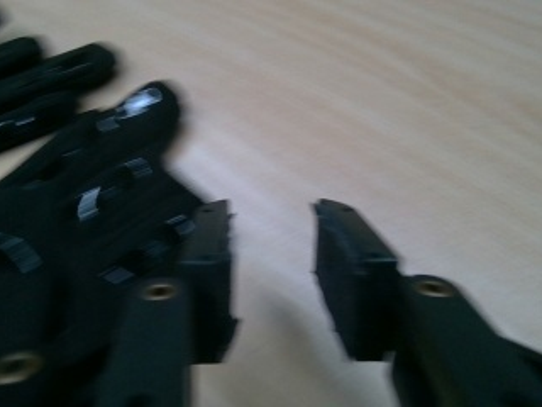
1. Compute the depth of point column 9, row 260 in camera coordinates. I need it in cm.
10.6 centimeters
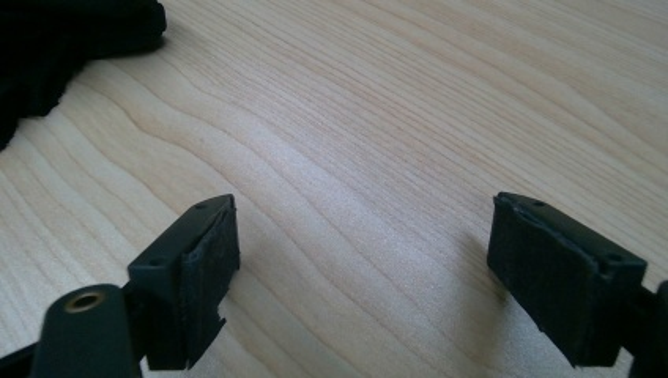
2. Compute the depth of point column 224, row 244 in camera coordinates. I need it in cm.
8.2 centimeters
